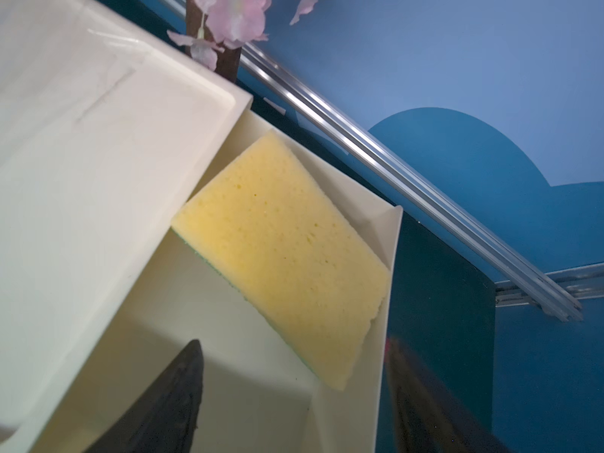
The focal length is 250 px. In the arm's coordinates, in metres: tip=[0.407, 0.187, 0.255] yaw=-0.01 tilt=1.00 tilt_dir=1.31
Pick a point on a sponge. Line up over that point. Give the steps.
Sponge: pixel (262, 224)
Going straight down, the gripper lands at: (269, 359)
Offset right in the image ≈ -0.007 m
Offset up in the image ≈ 0.065 m
Image right, in the arm's axes = (cos(yaw), sin(yaw)) = (cos(-0.01), sin(-0.01)) = (1.000, -0.010)
Image up, in the arm's axes = (-sin(yaw), cos(yaw)) = (0.010, 1.000)
Move = offset right * image right + offset up * image up = -0.007 * (1.000, -0.010) + 0.065 * (0.010, 1.000) = (-0.006, 0.065) m
Target = tip + move = (0.407, 0.187) + (-0.006, 0.065) = (0.401, 0.252) m
Distance to move = sqrt((-0.006)^2 + 0.065^2) = 0.065 m
Lined up before the move (within 0.02 m)? 0.065 >= 0.02, so no
